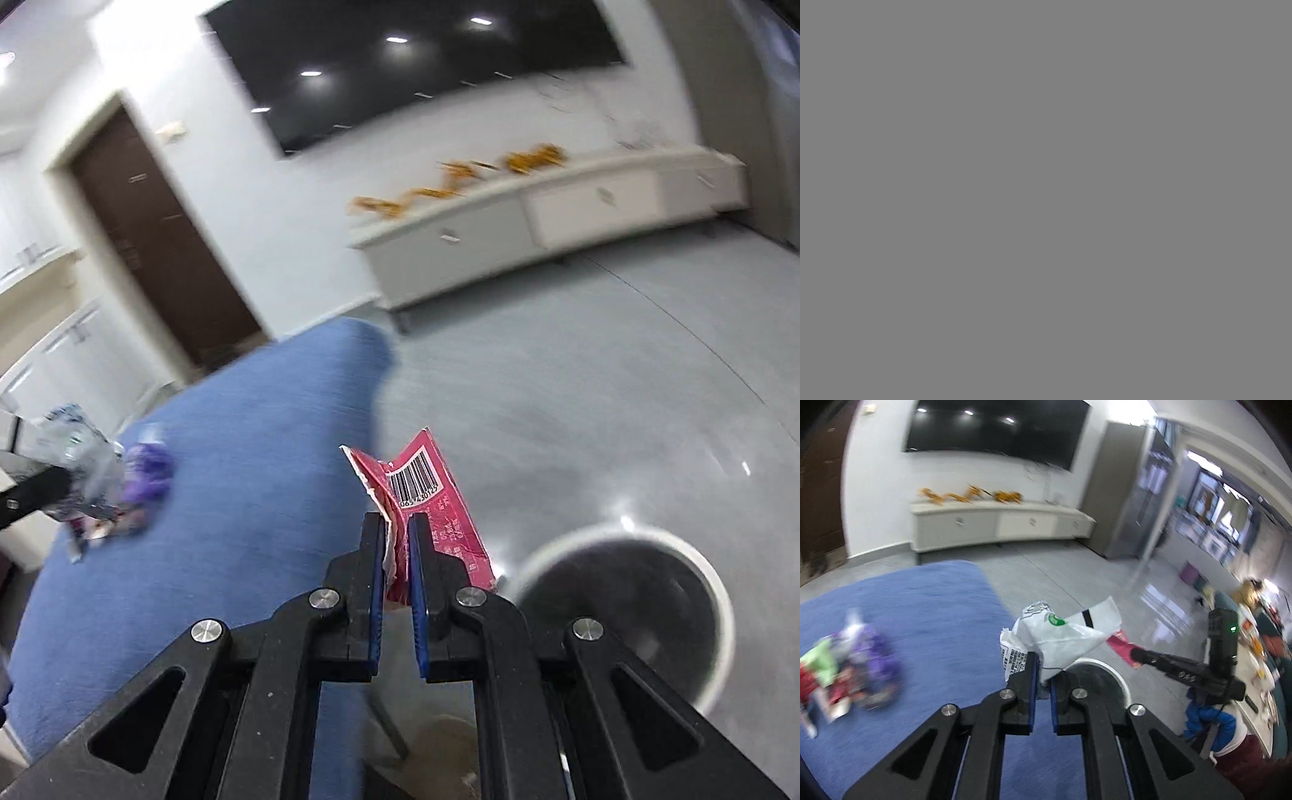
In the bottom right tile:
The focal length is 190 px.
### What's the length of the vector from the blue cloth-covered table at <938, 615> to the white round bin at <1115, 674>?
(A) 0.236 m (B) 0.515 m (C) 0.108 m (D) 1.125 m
(B)

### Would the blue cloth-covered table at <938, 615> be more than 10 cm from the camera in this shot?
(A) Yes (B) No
(A)

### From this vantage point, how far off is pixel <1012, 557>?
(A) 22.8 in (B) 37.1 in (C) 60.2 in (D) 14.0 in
(C)

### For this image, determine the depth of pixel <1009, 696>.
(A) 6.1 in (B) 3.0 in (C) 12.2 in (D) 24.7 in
(B)

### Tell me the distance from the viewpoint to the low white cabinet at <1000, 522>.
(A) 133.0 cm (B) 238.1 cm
(A)

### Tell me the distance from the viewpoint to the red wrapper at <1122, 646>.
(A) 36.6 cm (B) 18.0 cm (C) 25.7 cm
(C)

